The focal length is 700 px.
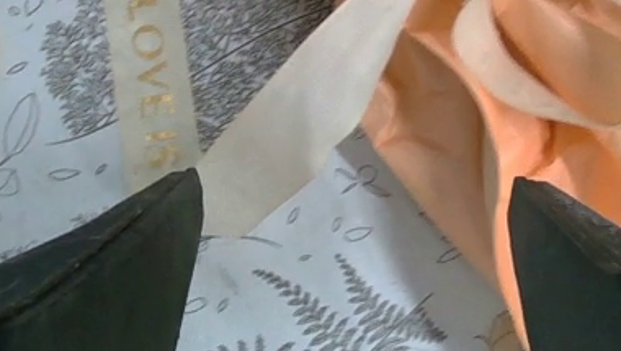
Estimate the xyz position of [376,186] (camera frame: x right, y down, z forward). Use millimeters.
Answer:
(24, 4, 250)

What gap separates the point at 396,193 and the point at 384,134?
0.114 ft

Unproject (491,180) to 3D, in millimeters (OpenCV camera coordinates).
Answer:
(52, 1, 198)

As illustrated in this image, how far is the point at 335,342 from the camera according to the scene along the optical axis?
0.802ft

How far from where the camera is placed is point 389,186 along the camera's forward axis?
251mm

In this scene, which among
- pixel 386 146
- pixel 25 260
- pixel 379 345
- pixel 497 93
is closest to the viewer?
pixel 25 260

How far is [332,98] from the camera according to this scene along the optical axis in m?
0.174

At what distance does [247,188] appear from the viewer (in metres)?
0.190

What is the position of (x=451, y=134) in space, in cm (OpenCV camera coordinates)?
(4.3, -1.3, 21.2)

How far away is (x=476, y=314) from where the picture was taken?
25.4 centimetres

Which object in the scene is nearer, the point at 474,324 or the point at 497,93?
the point at 497,93

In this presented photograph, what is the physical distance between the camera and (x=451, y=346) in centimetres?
25.2

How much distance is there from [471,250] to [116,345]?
149mm

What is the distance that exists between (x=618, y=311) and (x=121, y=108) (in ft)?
0.600

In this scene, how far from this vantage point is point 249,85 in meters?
0.243

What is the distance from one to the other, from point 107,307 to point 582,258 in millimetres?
68

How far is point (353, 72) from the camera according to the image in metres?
0.175

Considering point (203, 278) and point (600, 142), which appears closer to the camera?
point (600, 142)

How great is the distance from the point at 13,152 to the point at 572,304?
182 millimetres

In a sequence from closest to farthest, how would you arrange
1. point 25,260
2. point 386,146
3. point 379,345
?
point 25,260 → point 386,146 → point 379,345

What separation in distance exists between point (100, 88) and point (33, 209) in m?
0.043

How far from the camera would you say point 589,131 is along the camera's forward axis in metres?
0.208

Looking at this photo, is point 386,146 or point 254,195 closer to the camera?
point 254,195
